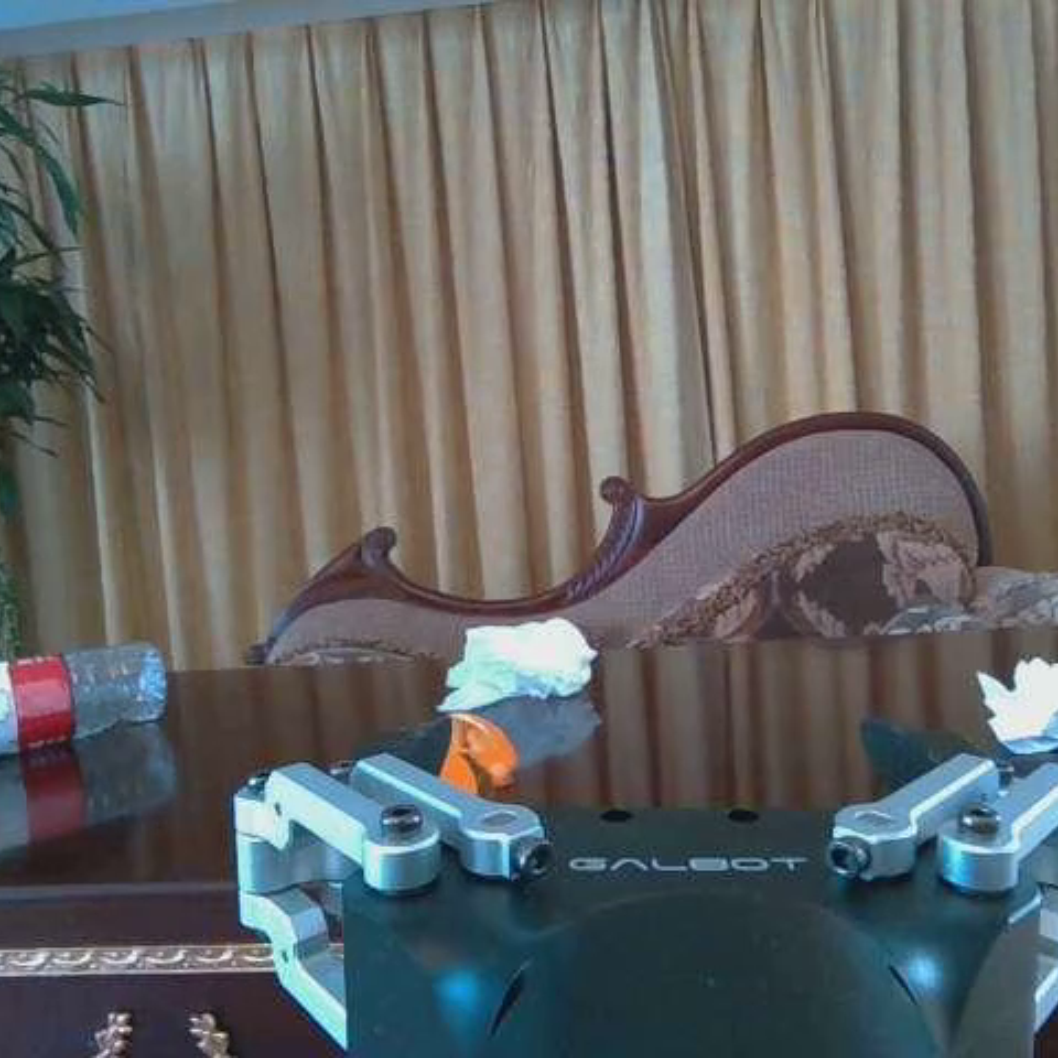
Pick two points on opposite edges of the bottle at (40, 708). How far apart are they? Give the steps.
Real size ≈ 5.7 cm
Edge pixels: (30, 659), (47, 743)
Apparent size = √((47 − 30)² + (743 − 659)²) = 86 px
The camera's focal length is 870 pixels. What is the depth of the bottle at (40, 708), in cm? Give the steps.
Distance from the camera = focal length × real size / apparent size = 870 × 5.7 / 86 = 57.7 cm
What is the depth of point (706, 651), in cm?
73.3
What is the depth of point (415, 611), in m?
1.98
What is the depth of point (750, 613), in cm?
166.0
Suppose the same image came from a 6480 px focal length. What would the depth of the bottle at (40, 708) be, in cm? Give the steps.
Distance from the camera = focal length × real size / apparent size = 6480 × 5.7 / 86 = 429.5 cm
